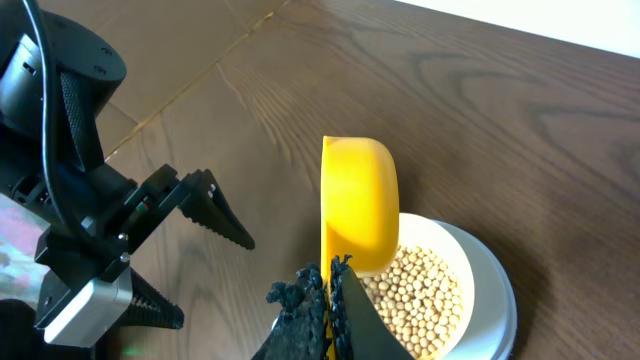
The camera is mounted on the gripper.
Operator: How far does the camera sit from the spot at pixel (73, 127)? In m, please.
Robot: roughly 0.20 m
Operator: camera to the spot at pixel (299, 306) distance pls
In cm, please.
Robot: roughly 8 cm
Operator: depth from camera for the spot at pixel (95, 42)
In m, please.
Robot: roughly 0.21 m
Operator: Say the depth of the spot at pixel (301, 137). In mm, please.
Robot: roughly 521 mm
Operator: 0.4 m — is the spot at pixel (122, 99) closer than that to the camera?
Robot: no
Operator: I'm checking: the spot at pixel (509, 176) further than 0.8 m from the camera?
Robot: no
